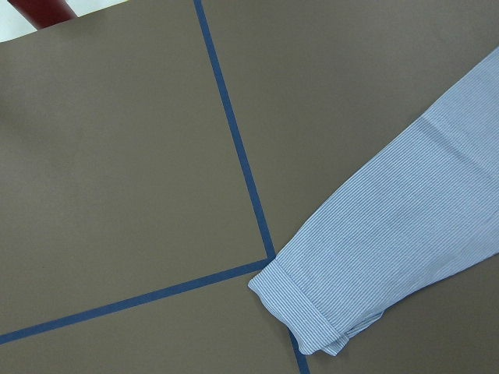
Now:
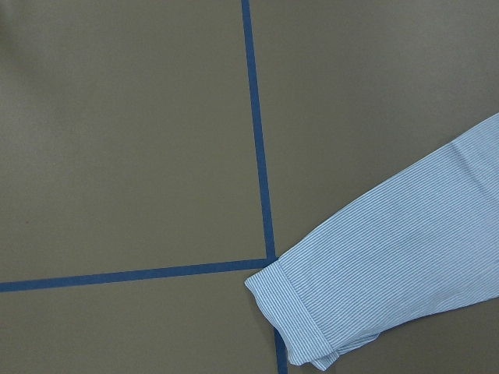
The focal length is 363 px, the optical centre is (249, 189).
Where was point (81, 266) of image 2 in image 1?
[98, 297]
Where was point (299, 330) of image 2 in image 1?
[306, 321]
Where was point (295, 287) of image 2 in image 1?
[295, 281]
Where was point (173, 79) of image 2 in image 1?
[150, 109]
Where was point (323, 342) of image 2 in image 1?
[330, 328]
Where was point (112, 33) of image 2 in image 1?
[88, 79]
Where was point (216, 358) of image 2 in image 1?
[234, 360]
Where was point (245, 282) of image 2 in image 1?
[249, 284]
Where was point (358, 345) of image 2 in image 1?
[365, 325]
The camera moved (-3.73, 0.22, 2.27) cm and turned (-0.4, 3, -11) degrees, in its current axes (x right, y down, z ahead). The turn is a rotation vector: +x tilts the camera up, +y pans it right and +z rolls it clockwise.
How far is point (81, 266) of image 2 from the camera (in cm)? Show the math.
In image 1: (98, 297)
Lens distortion: small
With the camera's turn undone = (98, 297) rotated by (0.4, -3, 11) degrees = (57, 264)
Shift in x = 57 − 81 = -24 px
Pixels from centre = 57 − 249 = -192 px
Depth = (focal length × move right − pixels from centre × move ahead) / shift = (363 × (-3.73) − (-192) × 2.27) / (-24) = (-1353.99 − (-435.84)) / (-24) = -918.15 / (-24) = 38.3 cm
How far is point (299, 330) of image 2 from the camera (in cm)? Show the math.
In image 1: (306, 321)
Lens distortion: small
With the camera's turn undone = (306, 321) rotated by (0.4, -3, 11) degrees = (261, 324)
Shift in x = 261 − 299 = -38 px
Pixels from centre = 261 − 249 = 12 px
Depth = (focal length × move right − pixels from centre × move ahead) / shift = (363 × (-3.73) − 12 × 2.27) / (-38) = (-1353.99 − 27.24) / (-38) = -1381.23 / (-38) = 36.3 cm
